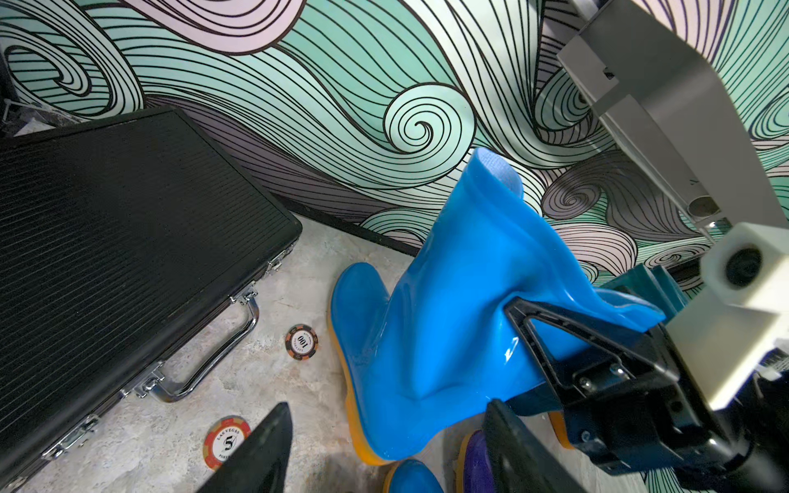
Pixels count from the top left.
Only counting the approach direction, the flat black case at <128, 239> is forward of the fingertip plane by 16 cm.
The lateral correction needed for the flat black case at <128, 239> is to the left.
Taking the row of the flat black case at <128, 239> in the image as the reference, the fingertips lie below it.
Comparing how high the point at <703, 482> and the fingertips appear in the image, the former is lower.
